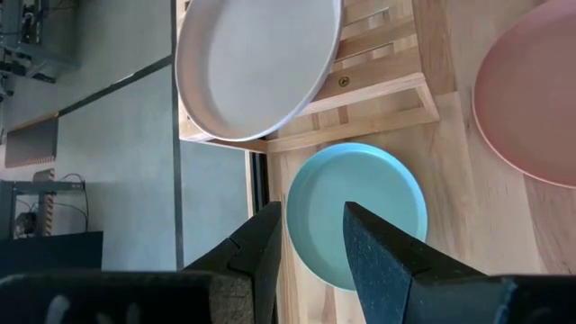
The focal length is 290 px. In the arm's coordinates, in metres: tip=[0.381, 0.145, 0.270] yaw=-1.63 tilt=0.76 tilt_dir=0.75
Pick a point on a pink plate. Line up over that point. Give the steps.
Pink plate: pixel (525, 89)
Spot straight below the gripper: (435, 208)
Error right in the image ≈ 0.093 m
Error up in the image ≈ 0.123 m
Image right, in the arm's axes = (cos(yaw), sin(yaw)) = (cos(-1.63), sin(-1.63)) = (-0.059, -0.998)
Image up, in the arm's axes = (-sin(yaw), cos(yaw)) = (0.998, -0.059)
Move = error right × image right + error up × image up = 0.093 × (-0.059, -0.998) + 0.123 × (0.998, -0.059) = (0.117, -0.100) m
Target = tip + move = (0.381, 0.145) + (0.117, -0.100) = (0.498, 0.045) m
Distance to move = √(0.117² + (-0.100)²) = 0.154 m
Lined up to begin with (within 0.02 m)? 0.154 ≥ 0.02, so no
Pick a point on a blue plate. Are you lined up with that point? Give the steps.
Blue plate: pixel (351, 172)
Spot straight below the gripper: (435, 208)
Error right in the image ≈ -0.100 m
Error up in the image ≈ 0.049 m
Image right, in the arm's axes = (cos(yaw), sin(yaw)) = (cos(-1.63), sin(-1.63)) = (-0.059, -0.998)
Image up, in the arm's axes = (-sin(yaw), cos(yaw)) = (0.998, -0.059)
Move = error right × image right + error up × image up = -0.100 × (-0.059, -0.998) + 0.049 × (0.998, -0.059) = (0.055, 0.097) m
Target = tip + move = (0.381, 0.145) + (0.055, 0.097) = (0.436, 0.242) m
Distance to move = √(0.055² + 0.097²) = 0.112 m
Lined up (within 0.02 m)? 0.112 ≥ 0.02, so no
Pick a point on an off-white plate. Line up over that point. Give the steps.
Off-white plate: pixel (256, 49)
Spot straight below the gripper: (435, 208)
Error right in the image ≈ -0.118 m
Error up in the image ≈ 0.151 m
Image right, in the arm's axes = (cos(yaw), sin(yaw)) = (cos(-1.63), sin(-1.63)) = (-0.059, -0.998)
Image up, in the arm's axes = (-sin(yaw), cos(yaw)) = (0.998, -0.059)
Move = error right × image right + error up × image up = -0.118 × (-0.059, -0.998) + 0.151 × (0.998, -0.059) = (0.158, 0.109) m
Target = tip + move = (0.381, 0.145) + (0.158, 0.109) = (0.539, 0.254) m
Distance to move = √(0.158² + 0.109²) = 0.192 m
Lined up to begin with (within 0.02 m)? 0.192 ≥ 0.02, so no
